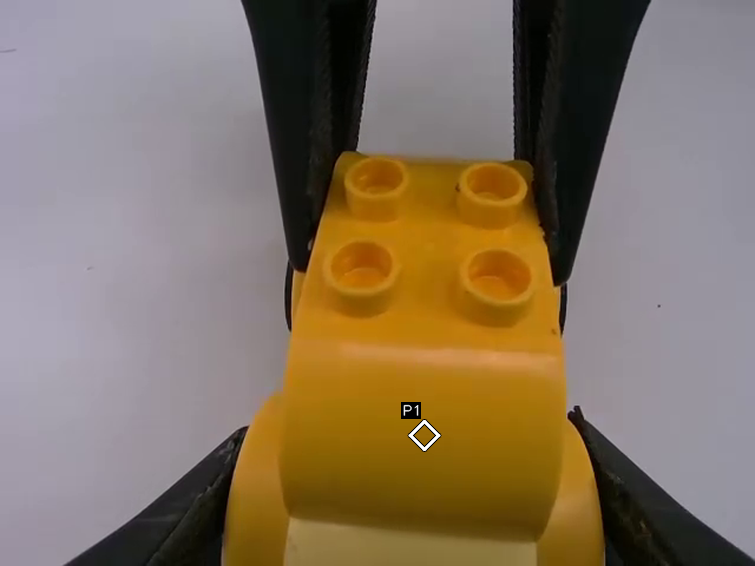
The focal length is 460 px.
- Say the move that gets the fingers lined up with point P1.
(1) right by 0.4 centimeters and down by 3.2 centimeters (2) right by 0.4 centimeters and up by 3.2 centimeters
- (2)
